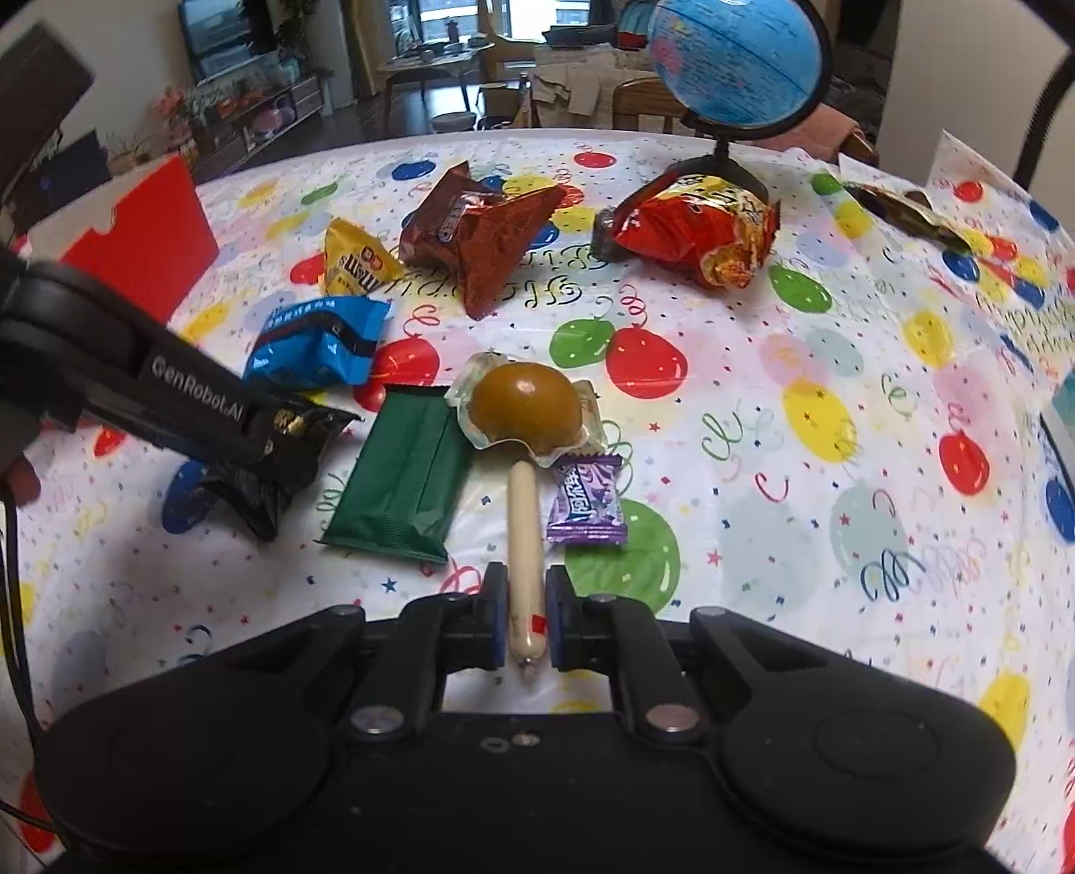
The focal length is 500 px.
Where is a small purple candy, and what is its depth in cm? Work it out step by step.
Pixel: (584, 505)
Edge pixels: (554, 500), (620, 499)
Apparent span = sqrt((620 - 554)^2 + (500 - 499)^2) = 66 px
Actual span: about 2.5 cm
Distance = focal length * actual span / apparent span = 500 * 2.5 / 66 = 18.9 cm
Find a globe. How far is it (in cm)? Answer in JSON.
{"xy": [732, 68], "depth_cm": 24.3}
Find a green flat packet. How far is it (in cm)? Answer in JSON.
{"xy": [410, 477], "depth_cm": 19.4}
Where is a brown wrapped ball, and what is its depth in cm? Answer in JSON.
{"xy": [525, 410], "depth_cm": 19.3}
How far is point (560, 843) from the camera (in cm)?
3.8
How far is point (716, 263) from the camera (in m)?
0.255
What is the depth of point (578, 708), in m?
0.150
